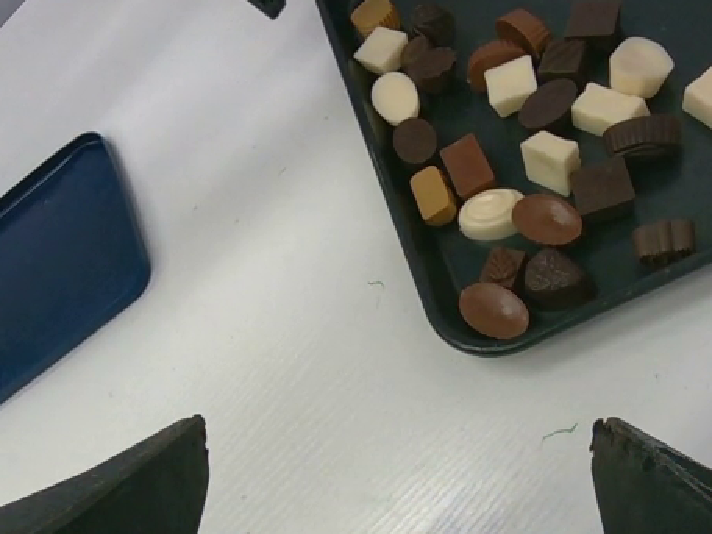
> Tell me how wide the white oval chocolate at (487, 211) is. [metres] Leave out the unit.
0.027
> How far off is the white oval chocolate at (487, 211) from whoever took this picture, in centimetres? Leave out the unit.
35.0
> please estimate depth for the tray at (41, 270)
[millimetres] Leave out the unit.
513
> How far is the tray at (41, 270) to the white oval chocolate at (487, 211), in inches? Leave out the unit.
14.2
